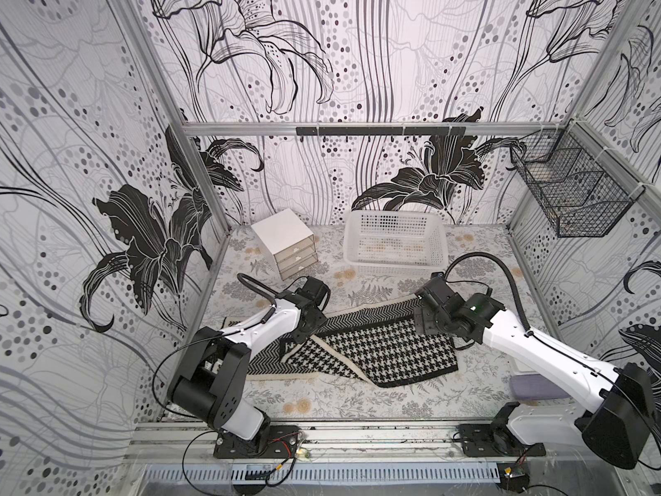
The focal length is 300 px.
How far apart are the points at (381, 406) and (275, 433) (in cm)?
28.0
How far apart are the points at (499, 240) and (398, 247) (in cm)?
40.9
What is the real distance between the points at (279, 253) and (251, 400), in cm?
42.8
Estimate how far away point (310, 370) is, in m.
0.862
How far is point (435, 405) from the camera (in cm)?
81.0
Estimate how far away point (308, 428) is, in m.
0.784
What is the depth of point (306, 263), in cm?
108.6
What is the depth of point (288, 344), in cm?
90.5
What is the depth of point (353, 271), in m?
1.069
